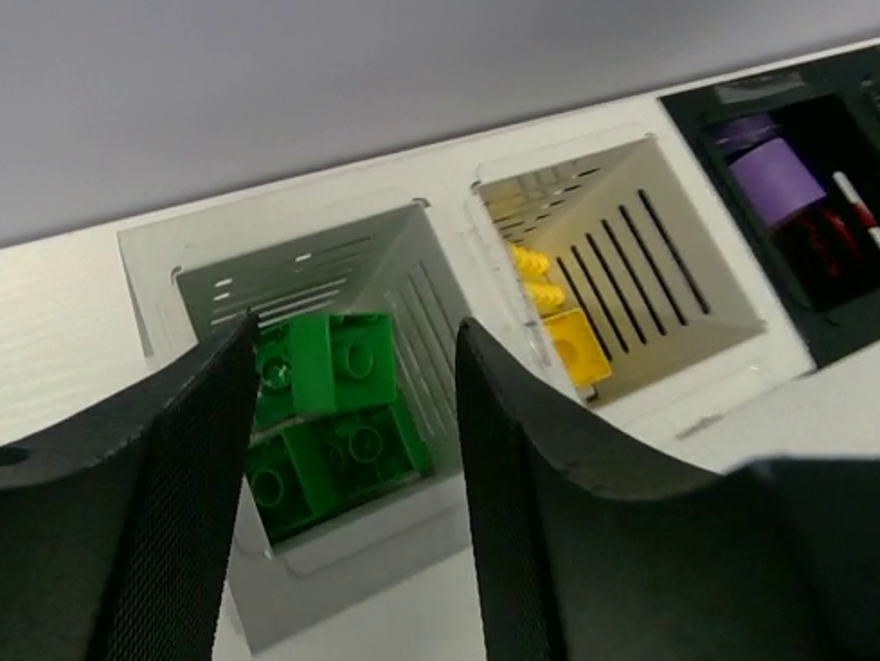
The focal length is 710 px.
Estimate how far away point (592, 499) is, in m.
0.050
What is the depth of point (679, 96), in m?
0.256
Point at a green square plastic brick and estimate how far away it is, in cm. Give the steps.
Pixel: (323, 364)
Opposite edges: (319, 316), (328, 412)
Size in pixels = sqrt((328 - 319)^2 + (412 - 316)^2) = 96 px
Actual size ≈ 3.1 cm
Distance from the camera = focal length * actual size / size in pixels = 710 * 3.1 / 96 = 22.9 cm
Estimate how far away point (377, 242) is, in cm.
22.6
